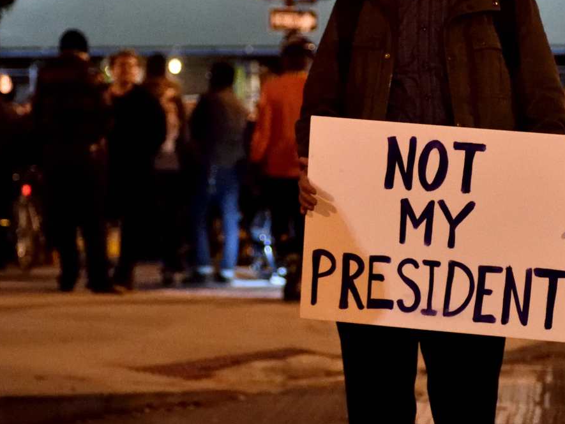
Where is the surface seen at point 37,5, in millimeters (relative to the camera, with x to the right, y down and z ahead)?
(-4168, -3521, 34276)

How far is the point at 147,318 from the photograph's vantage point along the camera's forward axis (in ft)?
42.5

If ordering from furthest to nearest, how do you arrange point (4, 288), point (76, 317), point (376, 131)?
point (4, 288)
point (76, 317)
point (376, 131)

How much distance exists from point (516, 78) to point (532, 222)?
0.41 meters

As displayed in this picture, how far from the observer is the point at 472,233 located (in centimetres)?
561

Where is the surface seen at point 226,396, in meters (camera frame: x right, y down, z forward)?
(-0.28, 0.93, 10.13)

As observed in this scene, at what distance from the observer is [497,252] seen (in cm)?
560

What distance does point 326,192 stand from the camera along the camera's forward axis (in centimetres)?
565

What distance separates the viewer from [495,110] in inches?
216

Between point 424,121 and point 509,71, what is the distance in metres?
0.28

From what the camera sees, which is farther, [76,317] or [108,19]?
[108,19]

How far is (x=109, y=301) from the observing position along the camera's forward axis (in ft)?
47.0

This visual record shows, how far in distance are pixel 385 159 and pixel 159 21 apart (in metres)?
29.3

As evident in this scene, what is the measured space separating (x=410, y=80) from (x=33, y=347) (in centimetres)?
599

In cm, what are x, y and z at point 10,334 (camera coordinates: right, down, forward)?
(-159, 71, 1176)

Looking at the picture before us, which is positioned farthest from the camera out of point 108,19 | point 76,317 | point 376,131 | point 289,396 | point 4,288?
point 108,19

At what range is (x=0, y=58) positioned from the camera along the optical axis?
3470cm

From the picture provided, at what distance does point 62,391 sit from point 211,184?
7.08 meters

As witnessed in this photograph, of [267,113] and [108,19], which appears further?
[108,19]

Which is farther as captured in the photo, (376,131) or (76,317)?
(76,317)

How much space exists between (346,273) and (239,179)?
12.7 meters

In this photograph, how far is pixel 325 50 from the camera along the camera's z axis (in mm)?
5631

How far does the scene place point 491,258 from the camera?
5596mm
